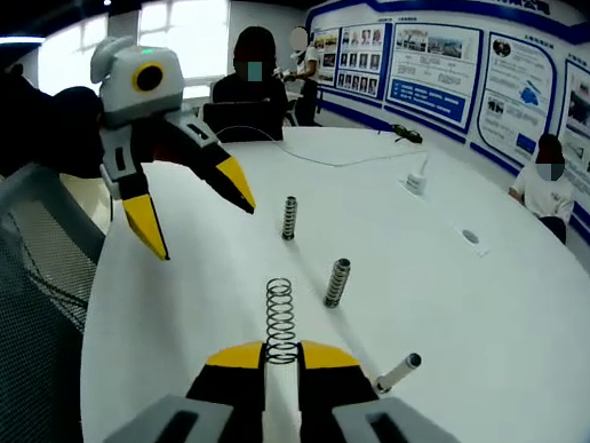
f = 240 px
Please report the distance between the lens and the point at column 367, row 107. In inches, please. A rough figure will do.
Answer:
112 in.
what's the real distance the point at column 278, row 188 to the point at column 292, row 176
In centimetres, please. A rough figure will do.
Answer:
6 cm.
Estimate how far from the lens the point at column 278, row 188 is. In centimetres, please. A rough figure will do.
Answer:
43 cm.
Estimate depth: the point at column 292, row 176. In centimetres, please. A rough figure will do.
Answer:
47 cm.
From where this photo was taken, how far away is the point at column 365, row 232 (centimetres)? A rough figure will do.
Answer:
34 cm.
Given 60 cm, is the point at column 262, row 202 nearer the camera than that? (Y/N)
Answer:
Y.
